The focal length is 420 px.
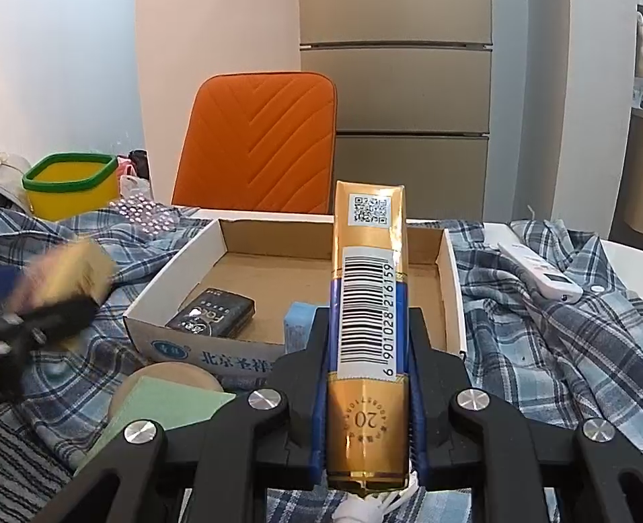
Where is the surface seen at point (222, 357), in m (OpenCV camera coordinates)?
(-0.068, 0.066, 0.272)

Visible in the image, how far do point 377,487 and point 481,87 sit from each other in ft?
3.577

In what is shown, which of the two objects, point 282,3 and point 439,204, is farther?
point 282,3

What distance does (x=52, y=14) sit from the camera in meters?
2.115

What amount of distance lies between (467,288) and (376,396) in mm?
293

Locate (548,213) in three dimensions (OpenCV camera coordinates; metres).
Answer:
(0.729, -0.141, 1.184)

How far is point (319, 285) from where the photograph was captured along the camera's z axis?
1.268 ft

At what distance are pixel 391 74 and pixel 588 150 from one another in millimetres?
649

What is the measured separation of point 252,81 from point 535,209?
3.578 ft

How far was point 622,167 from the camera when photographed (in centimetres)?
102.2

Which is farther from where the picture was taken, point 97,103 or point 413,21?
point 97,103

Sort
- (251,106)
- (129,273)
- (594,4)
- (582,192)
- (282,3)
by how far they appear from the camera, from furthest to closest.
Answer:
(282,3) > (582,192) > (594,4) > (251,106) > (129,273)

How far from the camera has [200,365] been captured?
28.1 cm

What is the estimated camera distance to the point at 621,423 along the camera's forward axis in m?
0.187

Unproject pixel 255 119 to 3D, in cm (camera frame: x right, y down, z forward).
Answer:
(-12.4, -25.6, 72.1)

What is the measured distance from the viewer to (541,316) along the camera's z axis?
0.956ft

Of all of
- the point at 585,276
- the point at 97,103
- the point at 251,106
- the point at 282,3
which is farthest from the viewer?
the point at 97,103

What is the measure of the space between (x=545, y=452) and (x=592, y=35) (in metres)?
1.277

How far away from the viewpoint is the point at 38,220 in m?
0.370

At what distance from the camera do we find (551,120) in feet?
3.633

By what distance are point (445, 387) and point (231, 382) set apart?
0.215 meters

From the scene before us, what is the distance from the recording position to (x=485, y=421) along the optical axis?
0.069 m

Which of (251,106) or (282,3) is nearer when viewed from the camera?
(251,106)
